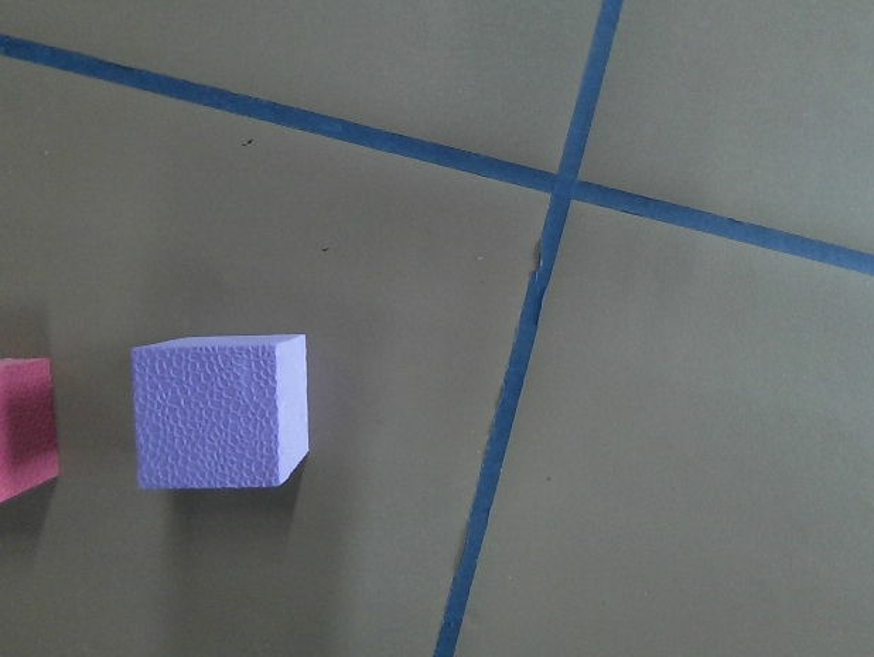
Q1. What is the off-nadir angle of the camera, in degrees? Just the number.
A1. 3

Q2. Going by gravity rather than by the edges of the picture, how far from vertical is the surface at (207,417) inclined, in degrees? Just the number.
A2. 89

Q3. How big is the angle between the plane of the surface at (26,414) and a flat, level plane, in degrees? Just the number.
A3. 89

